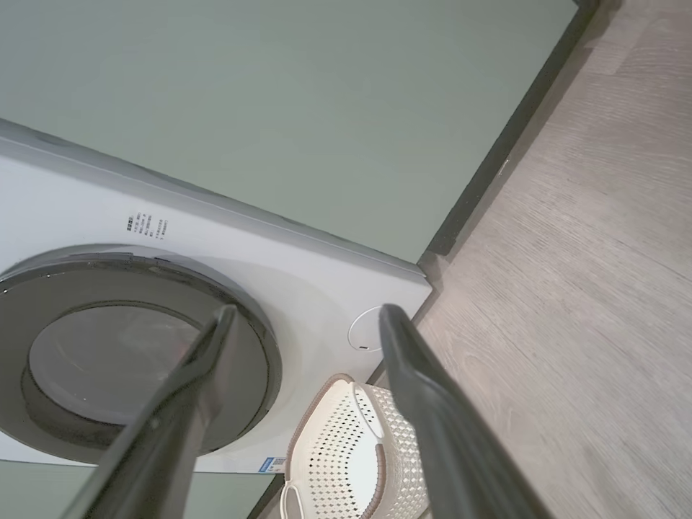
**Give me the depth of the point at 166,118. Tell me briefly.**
I'd estimate 42.8 centimeters.

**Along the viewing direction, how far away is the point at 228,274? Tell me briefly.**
Close to 53.7 centimeters.

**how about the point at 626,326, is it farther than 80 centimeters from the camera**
Nope.

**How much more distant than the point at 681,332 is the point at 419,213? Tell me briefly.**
About 21.5 centimeters.

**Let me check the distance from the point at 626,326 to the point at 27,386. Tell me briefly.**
Estimated: 88.0 centimeters.

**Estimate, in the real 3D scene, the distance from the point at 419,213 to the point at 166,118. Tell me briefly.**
Estimated: 40.1 centimeters.

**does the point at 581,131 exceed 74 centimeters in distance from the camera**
Nope.

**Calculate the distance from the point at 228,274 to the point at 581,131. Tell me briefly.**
It comes to 58.1 centimeters.

